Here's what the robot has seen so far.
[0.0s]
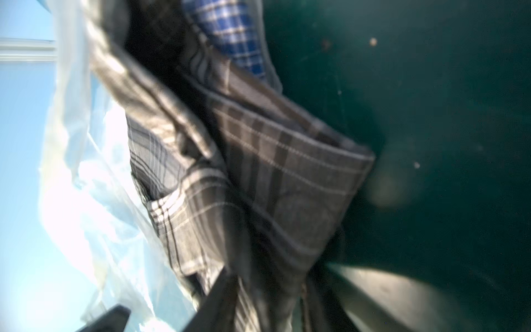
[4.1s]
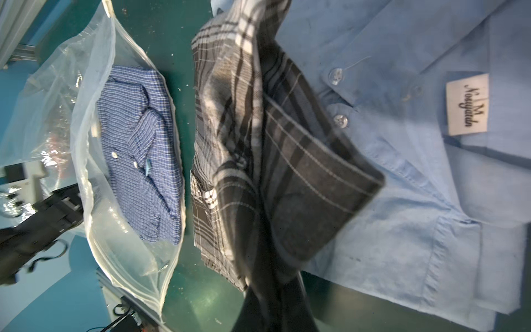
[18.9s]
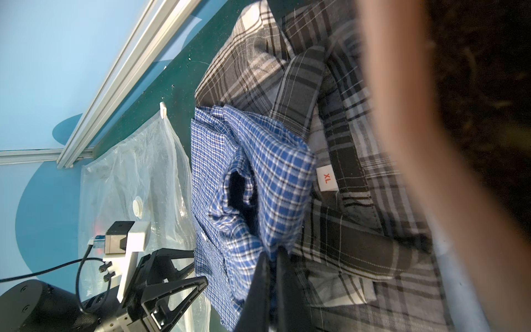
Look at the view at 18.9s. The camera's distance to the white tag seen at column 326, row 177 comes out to 6 inches.
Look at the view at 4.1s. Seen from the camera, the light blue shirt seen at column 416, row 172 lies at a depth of 6 inches.
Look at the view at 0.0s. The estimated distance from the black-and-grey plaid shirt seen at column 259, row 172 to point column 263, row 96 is 1 inch.
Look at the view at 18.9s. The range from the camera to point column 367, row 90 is 6 inches.
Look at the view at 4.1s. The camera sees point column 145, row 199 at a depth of 14 inches.
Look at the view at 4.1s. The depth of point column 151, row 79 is 11 inches.
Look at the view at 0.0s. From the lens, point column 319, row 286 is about 3 inches away.
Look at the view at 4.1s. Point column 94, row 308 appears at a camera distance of 28 inches.
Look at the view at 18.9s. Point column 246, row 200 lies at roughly 5 inches from the camera.
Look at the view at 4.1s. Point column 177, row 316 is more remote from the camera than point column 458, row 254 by 11 inches.
